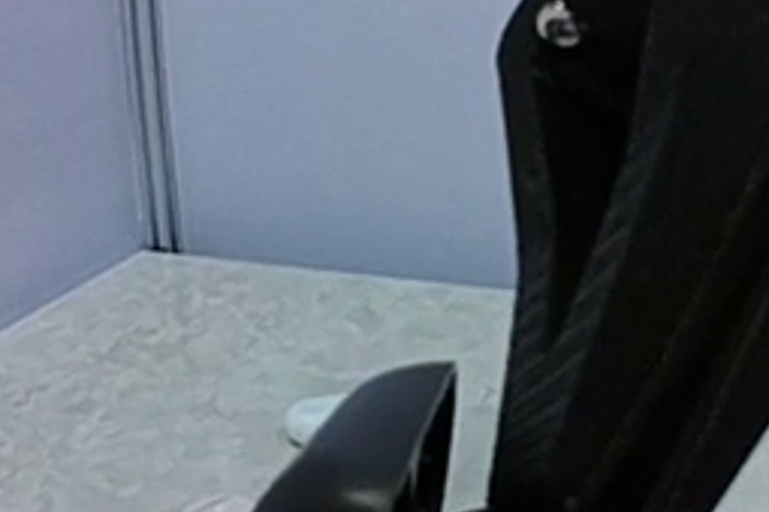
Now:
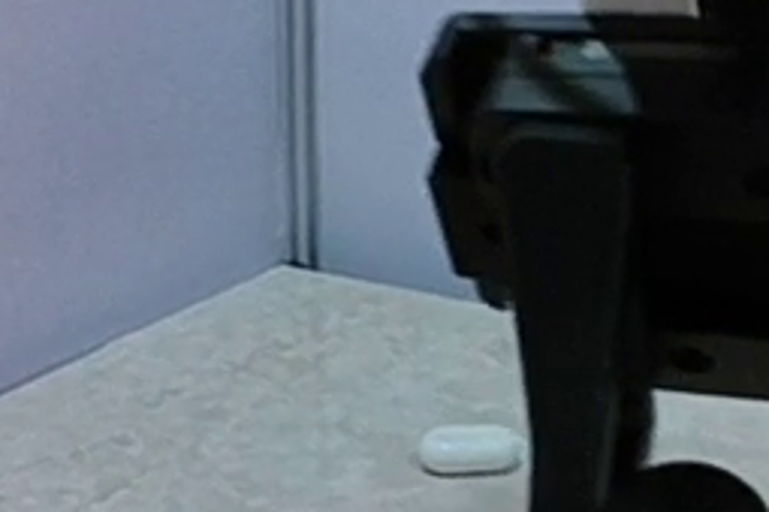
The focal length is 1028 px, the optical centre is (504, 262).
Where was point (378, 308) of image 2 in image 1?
[240, 286]
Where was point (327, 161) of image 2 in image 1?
[180, 142]
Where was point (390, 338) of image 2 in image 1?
[253, 315]
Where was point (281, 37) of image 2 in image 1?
[126, 21]
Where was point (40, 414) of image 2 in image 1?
out of view
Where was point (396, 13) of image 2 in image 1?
out of view
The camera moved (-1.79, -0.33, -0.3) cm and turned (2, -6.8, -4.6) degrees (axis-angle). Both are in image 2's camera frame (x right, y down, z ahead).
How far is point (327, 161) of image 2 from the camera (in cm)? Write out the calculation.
Match in image 1: (180, 142)
Lens distortion: too large to triangulate
Estimated depth ≈ 111.6 cm
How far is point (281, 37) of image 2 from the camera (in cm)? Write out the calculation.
Match in image 1: (126, 21)
Lens distortion: too large to triangulate
Estimated depth ≈ 105.8 cm
